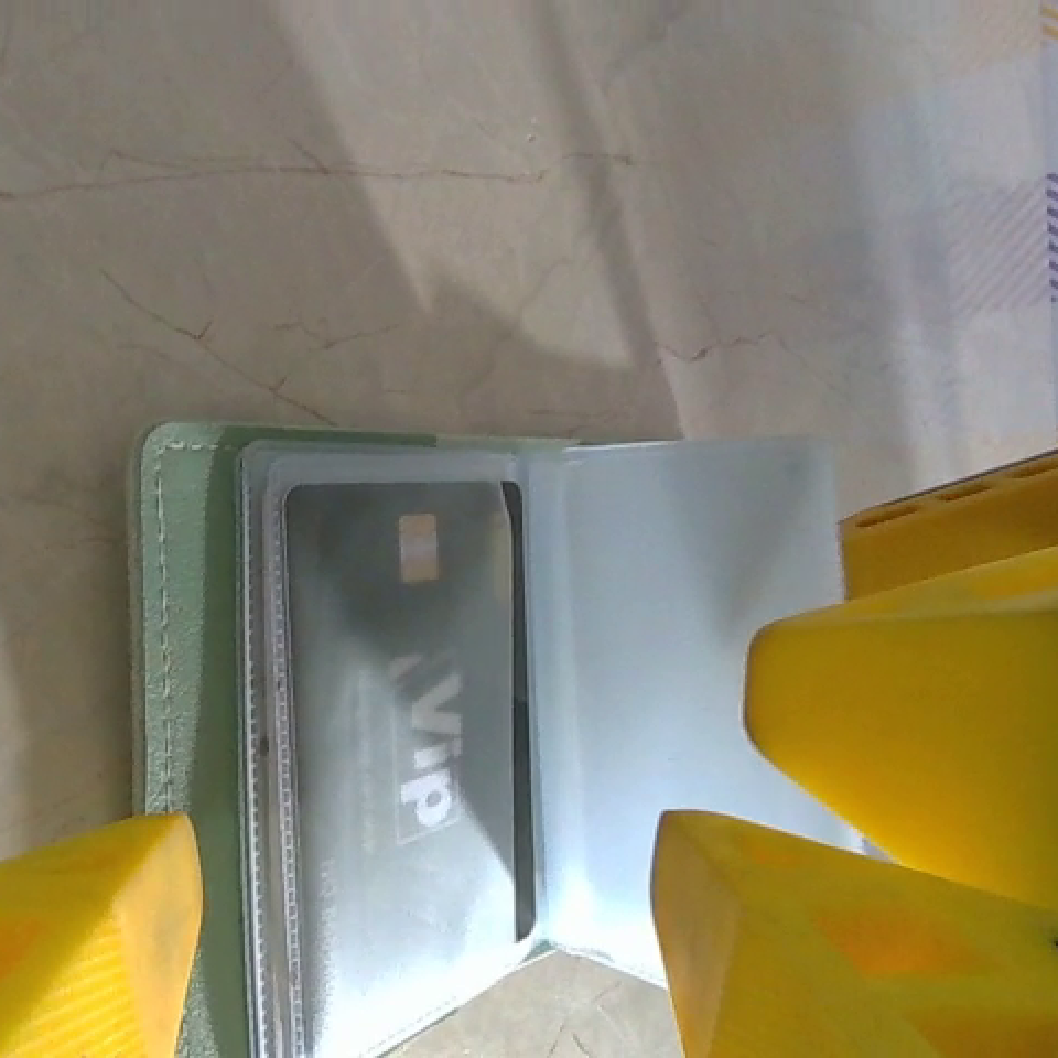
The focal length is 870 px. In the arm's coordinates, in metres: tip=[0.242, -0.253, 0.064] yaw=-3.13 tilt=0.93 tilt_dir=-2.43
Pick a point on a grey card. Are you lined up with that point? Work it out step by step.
Grey card: pixel (400, 706)
Spot straight below the gripper: (232, 806)
Error right in the image ≈ 0.030 m
Error up in the image ≈ 0.012 m
Image right, in the arm's axes = (cos(yaw), sin(yaw)) = (cos(-3.13), sin(-3.13)) = (-1.000, -0.012)
Image up, in the arm's axes = (-sin(yaw), cos(yaw)) = (0.012, -1.000)
Move = error right × image right + error up × image up = 0.030 × (-1.000, -0.012) + 0.012 × (0.012, -1.000) = (-0.030, -0.012) m
Target = tip + move = (0.242, -0.253) + (-0.030, -0.012) = (0.212, -0.265) m
Length of the move = √((-0.030)² + (-0.012)²) = 0.032 m
Lined up (within 0.02 m)? 0.032 ≥ 0.02, so no
